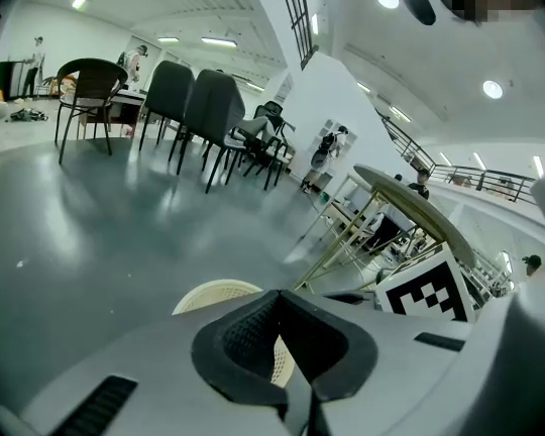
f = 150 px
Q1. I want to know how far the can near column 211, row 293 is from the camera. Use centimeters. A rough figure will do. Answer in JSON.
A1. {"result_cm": 35}

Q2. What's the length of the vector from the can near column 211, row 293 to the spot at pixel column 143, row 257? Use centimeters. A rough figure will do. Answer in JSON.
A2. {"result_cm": 44}

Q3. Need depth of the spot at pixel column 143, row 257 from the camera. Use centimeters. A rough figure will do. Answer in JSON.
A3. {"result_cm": 53}

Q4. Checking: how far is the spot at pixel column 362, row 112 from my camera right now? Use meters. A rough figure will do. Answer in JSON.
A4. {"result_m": 3.40}

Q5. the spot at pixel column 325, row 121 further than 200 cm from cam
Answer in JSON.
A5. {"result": true}

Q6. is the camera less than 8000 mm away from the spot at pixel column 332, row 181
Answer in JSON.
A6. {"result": true}

